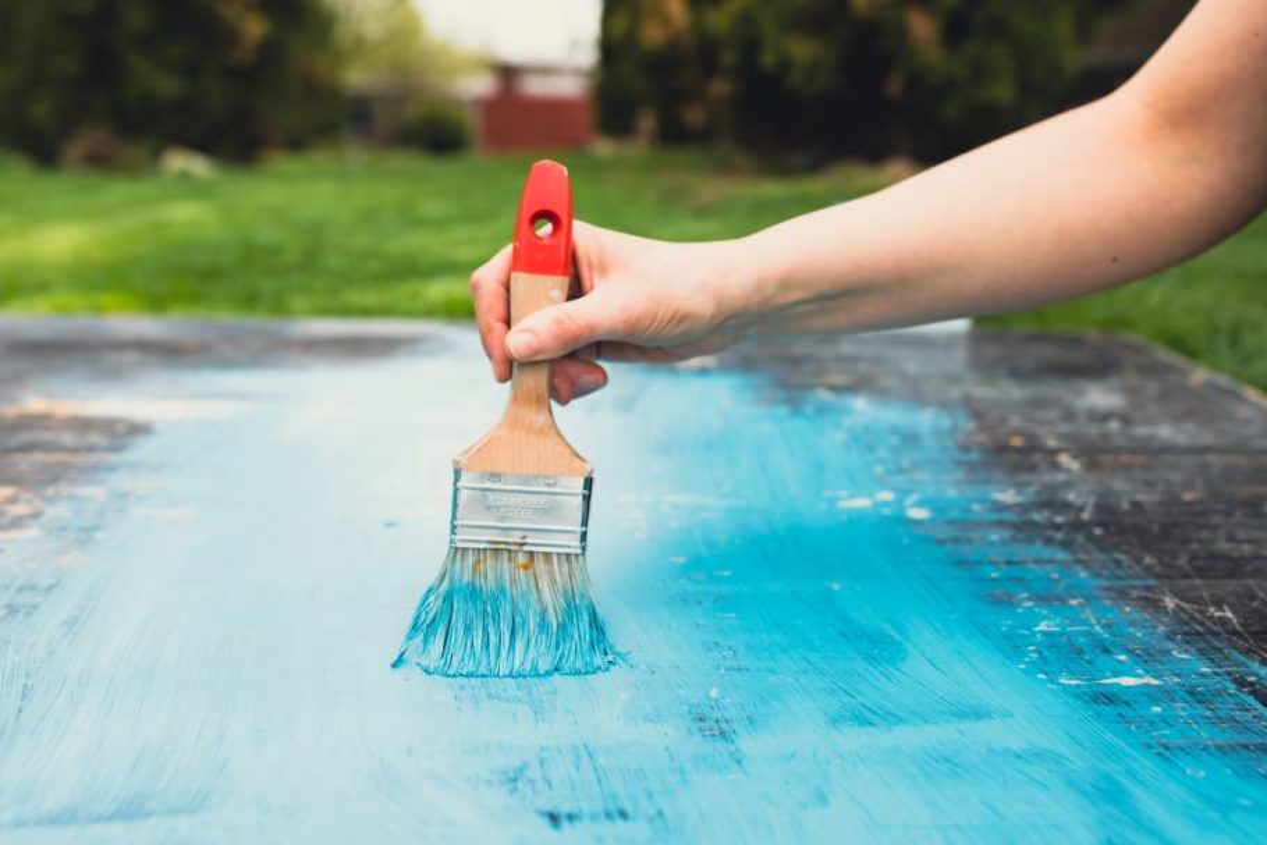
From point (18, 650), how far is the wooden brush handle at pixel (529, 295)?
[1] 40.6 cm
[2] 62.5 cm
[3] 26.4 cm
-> 3
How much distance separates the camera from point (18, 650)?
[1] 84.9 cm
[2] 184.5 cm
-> 1
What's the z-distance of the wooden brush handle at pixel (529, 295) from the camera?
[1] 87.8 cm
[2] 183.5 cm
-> 1
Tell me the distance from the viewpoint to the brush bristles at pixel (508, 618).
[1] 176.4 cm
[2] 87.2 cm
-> 2
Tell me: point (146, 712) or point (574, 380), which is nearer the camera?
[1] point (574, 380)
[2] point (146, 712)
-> 2
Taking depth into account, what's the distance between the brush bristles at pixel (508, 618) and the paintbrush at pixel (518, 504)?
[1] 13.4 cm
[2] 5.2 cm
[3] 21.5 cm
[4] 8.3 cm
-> 2
